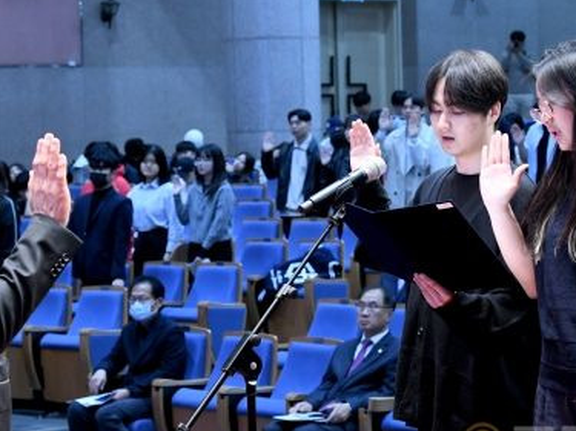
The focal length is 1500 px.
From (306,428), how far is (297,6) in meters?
8.70

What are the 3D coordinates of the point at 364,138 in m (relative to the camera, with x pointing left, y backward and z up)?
(-0.22, -4.23, 0.22)

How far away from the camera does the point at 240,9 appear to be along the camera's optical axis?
15.5m

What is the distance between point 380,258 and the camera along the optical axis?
3815 mm

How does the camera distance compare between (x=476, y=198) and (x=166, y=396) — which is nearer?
(x=476, y=198)

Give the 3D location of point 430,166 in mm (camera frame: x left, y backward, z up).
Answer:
(-1122, -11819, 387)

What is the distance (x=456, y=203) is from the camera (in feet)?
13.1

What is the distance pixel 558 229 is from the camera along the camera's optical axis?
11.2 feet

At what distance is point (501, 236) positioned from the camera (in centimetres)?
357

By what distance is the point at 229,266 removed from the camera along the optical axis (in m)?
10.4

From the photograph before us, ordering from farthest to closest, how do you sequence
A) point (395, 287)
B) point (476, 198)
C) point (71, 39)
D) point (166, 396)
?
point (71, 39) → point (395, 287) → point (166, 396) → point (476, 198)

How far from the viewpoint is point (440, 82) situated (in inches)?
154

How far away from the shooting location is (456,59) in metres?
3.94

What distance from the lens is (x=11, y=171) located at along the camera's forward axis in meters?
13.6

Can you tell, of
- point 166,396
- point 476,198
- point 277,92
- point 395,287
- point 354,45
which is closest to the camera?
point 476,198

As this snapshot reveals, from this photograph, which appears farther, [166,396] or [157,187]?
[157,187]

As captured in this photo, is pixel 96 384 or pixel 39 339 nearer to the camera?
pixel 96 384

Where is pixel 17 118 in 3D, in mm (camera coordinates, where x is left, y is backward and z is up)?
(3201, -17659, 1145)

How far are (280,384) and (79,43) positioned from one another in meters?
11.1

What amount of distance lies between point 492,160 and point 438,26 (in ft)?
61.3

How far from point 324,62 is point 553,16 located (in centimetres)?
450

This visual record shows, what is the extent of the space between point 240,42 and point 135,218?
3940mm

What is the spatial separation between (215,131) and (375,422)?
12.7 m
